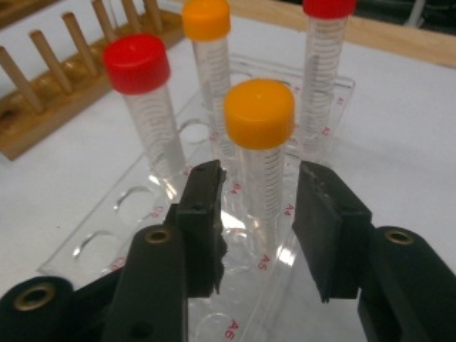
Please work out how wide the red screw cap at pixel 136,61 is. [millimetres]
20 millimetres
How far would I have to move to get from the orange-capped tube at pixel 260,100 to the red screw cap at pixel 136,61 in a straight line?
1) 41 millimetres 2) 115 millimetres 3) 69 millimetres
1)
How far does the orange-capped tube at pixel 260,100 lie from the point of view of this shot?
1) 88 millimetres 2) 44 millimetres
1)
